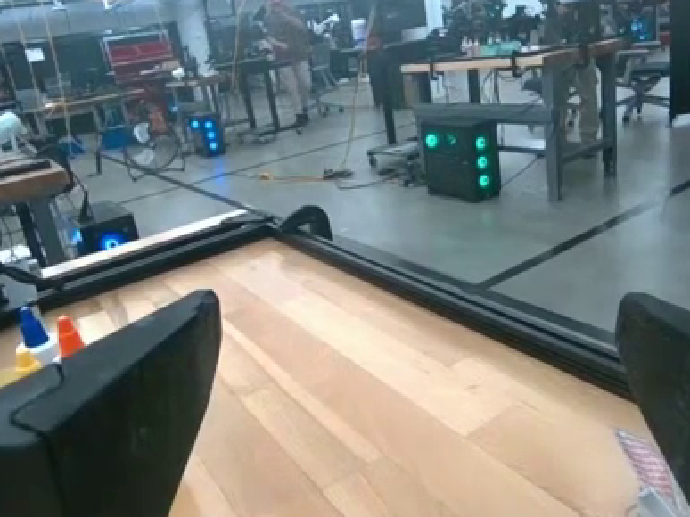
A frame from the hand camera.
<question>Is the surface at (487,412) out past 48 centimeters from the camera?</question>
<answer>no</answer>
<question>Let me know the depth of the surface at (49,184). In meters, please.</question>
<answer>1.281 meters</answer>
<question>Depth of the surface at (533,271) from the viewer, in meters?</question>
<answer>2.324 meters</answer>
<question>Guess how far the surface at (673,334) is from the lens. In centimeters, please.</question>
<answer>8.8 centimeters</answer>
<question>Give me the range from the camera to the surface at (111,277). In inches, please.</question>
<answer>29.0 inches</answer>
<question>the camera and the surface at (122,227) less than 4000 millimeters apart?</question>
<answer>yes</answer>
